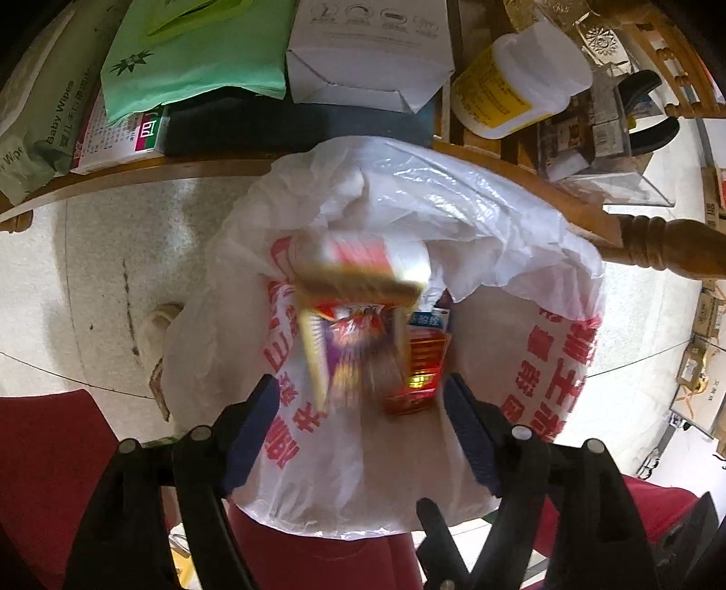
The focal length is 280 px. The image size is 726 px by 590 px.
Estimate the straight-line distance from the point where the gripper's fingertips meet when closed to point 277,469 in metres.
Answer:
0.106

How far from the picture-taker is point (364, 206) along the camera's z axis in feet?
0.357

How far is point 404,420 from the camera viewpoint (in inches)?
10.49

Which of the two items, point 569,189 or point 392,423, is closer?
point 569,189

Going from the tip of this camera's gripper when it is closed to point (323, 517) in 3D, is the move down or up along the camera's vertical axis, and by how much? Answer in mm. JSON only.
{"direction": "down", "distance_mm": 115}

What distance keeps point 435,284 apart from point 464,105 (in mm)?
180

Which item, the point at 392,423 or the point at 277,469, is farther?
the point at 392,423

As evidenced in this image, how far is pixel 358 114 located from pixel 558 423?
241mm

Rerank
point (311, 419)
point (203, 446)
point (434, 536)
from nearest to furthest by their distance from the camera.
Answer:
point (203, 446) → point (434, 536) → point (311, 419)

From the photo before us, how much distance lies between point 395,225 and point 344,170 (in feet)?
0.136

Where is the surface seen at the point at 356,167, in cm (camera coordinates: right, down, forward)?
(-0.1, -4.9, 9.1)

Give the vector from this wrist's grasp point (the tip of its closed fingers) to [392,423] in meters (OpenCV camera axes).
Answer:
(0.033, 0.086, 0.133)

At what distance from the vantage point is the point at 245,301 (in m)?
0.116

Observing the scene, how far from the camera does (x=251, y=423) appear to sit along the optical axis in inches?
3.24

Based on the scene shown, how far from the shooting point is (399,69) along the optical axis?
80 millimetres

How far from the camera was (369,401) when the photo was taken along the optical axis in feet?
0.930

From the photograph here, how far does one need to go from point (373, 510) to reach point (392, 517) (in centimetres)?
1.5

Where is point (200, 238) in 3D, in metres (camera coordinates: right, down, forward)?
(-0.190, -0.079, 0.287)

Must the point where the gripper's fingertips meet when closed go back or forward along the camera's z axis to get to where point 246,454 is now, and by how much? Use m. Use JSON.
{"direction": "back", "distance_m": 0.057}

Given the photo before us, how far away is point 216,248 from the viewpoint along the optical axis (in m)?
0.095

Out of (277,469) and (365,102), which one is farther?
(277,469)

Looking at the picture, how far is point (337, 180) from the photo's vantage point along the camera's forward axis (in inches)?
3.71

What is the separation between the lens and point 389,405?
276 mm

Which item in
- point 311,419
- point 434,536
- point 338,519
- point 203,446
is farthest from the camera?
point 311,419

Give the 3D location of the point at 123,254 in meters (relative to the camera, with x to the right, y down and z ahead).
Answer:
(-0.321, -0.067, 0.273)

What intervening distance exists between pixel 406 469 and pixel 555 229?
0.208 m
